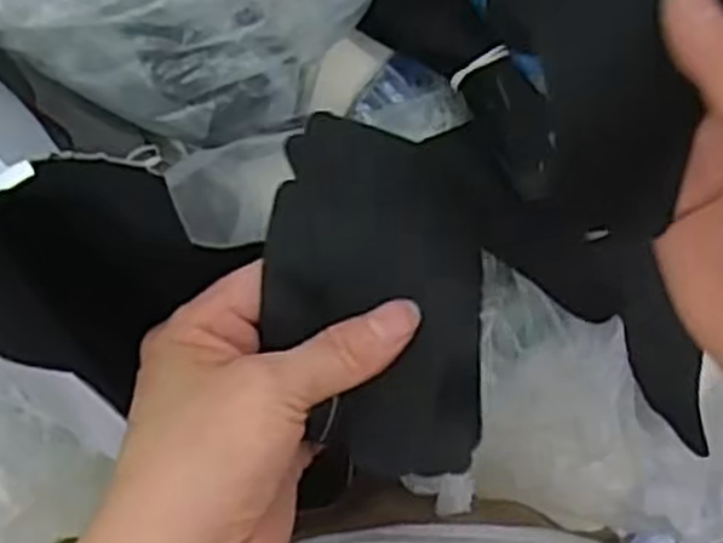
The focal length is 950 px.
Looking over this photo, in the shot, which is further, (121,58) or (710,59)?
(121,58)

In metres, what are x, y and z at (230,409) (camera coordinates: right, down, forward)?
(-0.037, 0.039, 0.270)

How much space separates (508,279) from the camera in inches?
17.11

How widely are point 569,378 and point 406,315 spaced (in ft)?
0.438

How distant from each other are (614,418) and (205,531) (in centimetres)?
21.6

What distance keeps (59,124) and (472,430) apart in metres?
0.230

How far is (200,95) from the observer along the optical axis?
40.3 cm

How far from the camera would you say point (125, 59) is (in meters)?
0.394

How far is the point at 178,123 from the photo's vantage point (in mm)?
412

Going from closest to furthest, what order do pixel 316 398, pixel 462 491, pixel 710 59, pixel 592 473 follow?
pixel 710 59, pixel 316 398, pixel 462 491, pixel 592 473

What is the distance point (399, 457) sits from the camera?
316 millimetres

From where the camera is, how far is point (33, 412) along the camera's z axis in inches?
17.04

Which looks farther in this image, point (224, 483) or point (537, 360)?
point (537, 360)

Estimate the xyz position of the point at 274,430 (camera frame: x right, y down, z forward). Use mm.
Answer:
(-25, 46, 277)

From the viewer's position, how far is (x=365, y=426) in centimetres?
31.7

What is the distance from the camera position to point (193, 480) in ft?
0.868

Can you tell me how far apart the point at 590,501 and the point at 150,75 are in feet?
0.862

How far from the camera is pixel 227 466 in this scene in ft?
0.872

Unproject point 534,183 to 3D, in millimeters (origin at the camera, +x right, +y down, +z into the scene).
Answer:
(78, -39, 428)

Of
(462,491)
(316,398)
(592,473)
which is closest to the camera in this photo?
(316,398)

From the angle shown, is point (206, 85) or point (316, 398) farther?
point (206, 85)

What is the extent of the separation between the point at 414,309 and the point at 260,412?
0.068 m
